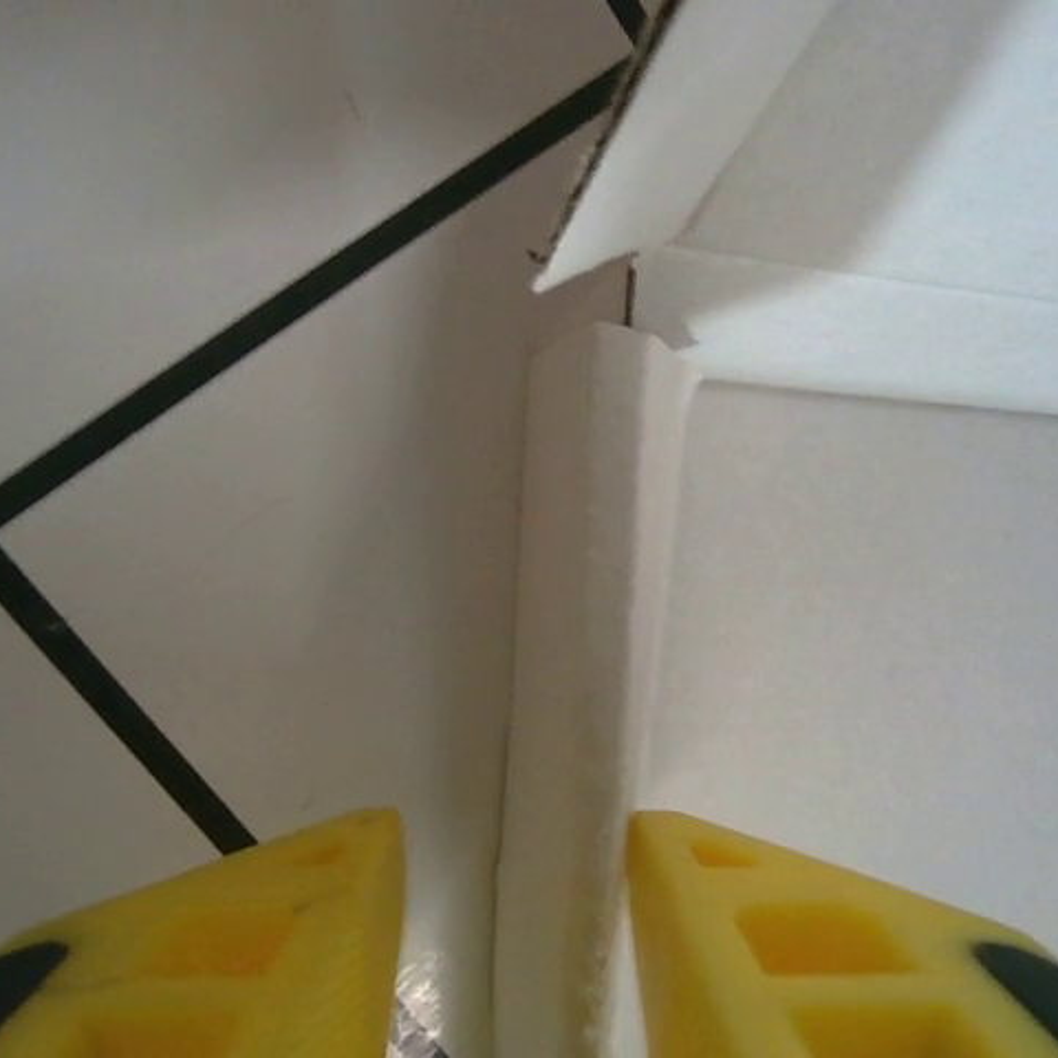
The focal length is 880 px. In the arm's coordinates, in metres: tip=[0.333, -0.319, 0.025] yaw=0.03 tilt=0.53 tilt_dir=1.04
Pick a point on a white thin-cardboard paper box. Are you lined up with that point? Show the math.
White thin-cardboard paper box: at (865, 567)
Spot straight below the gripper: (474, 804)
Error right in the picture ≈ 0.058 m
Error up in the picture ≈ 0.028 m
Picture right, in the arm's axes = (cos(yaw), sin(yaw)) = (cos(0.03), sin(0.03)) = (1.000, 0.030)
Picture up, in the arm's axes = (-sin(yaw), cos(yaw)) = (-0.030, 1.000)
Move = error right * picture right + error up * picture up = 0.058 * (1.000, 0.030) + 0.028 * (-0.030, 1.000) = (0.057, 0.030) m
Goal = tip + move = (0.333, -0.319) + (0.057, 0.030) = (0.390, -0.289) m
Length of the move = sqrt(0.057^2 + 0.030^2) = 0.064 m
Lined up (within 0.02 m)? 0.064 >= 0.02, so no
